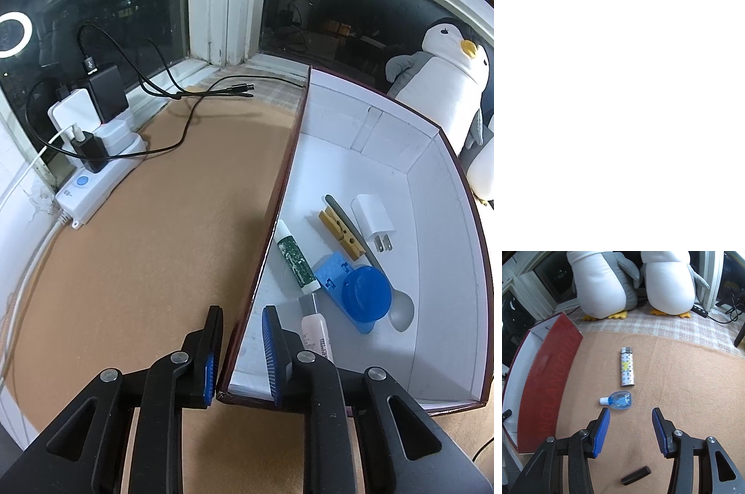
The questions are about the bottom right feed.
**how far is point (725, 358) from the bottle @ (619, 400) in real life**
Around 24 centimeters.

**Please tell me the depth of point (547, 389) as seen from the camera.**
Around 20 centimeters.

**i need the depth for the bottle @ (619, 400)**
Around 19 centimeters.

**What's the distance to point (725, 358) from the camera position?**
Around 17 centimeters.

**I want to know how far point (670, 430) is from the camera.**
Around 7 centimeters.

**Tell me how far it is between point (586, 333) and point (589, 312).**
Around 7 centimeters.

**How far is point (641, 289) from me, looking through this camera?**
Around 29 centimeters.

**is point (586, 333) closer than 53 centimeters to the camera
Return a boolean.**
True

